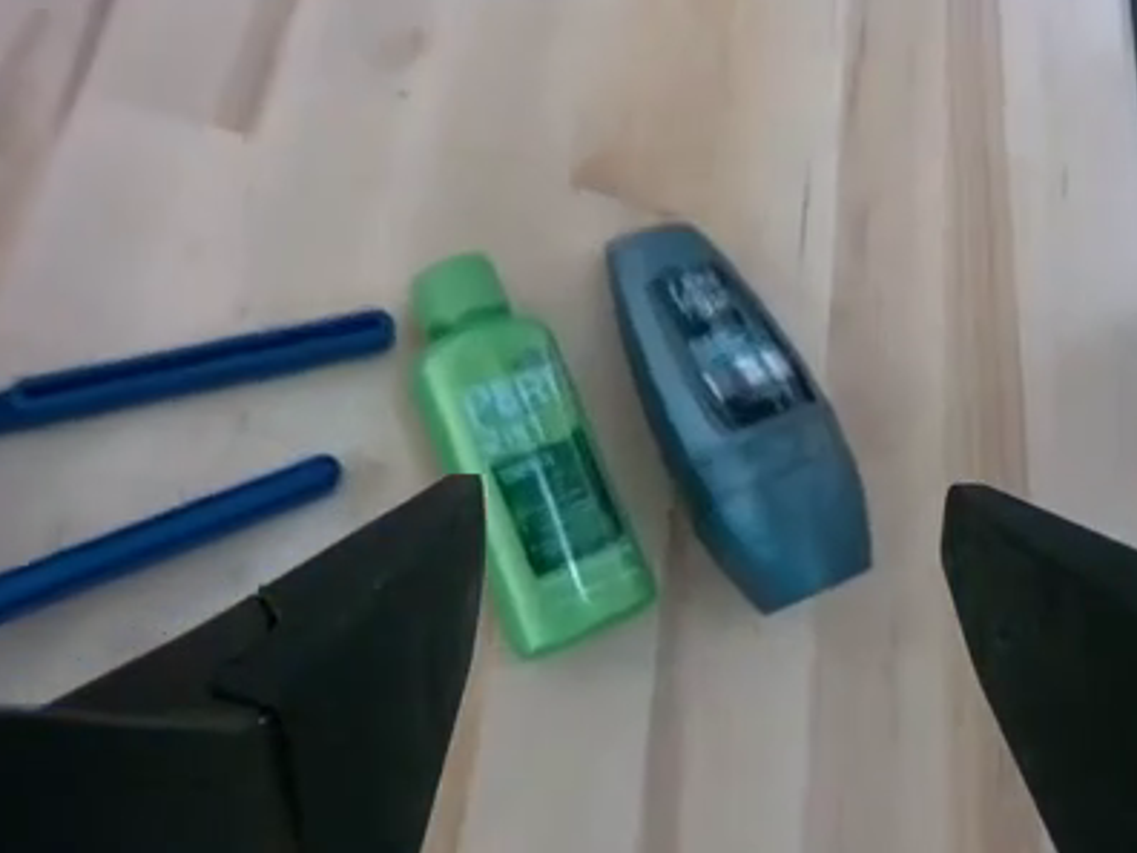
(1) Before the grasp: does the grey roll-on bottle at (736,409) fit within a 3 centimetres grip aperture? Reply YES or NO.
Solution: NO
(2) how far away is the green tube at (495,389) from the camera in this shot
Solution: 22.4 centimetres
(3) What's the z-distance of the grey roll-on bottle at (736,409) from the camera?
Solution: 23.0 centimetres
